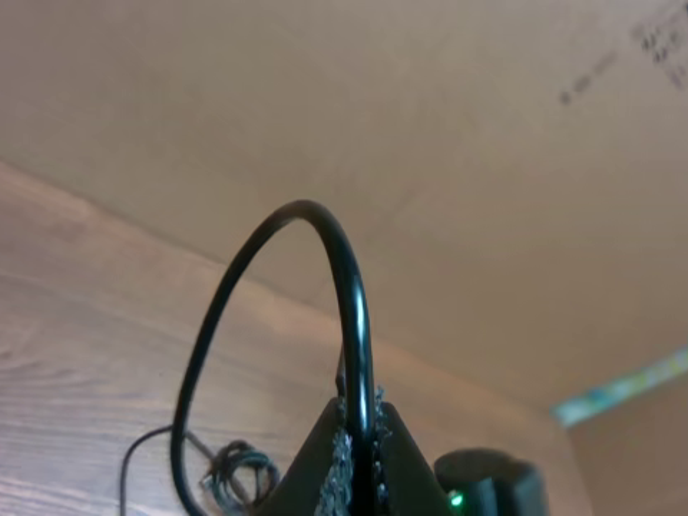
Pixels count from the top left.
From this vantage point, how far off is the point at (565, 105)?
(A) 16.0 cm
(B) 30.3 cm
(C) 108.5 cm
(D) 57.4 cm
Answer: D
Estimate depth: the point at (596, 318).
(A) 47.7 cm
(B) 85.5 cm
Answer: B
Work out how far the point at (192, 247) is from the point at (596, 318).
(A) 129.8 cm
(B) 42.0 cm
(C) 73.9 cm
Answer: C
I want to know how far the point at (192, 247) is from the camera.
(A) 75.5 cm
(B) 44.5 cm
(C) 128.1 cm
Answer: A
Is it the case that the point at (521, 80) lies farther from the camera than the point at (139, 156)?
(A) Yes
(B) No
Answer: B
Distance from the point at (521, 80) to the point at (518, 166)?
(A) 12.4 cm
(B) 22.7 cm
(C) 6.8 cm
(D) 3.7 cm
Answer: A
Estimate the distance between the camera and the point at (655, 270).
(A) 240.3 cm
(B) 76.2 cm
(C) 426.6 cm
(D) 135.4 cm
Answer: B
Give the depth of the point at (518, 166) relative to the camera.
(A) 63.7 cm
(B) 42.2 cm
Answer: A
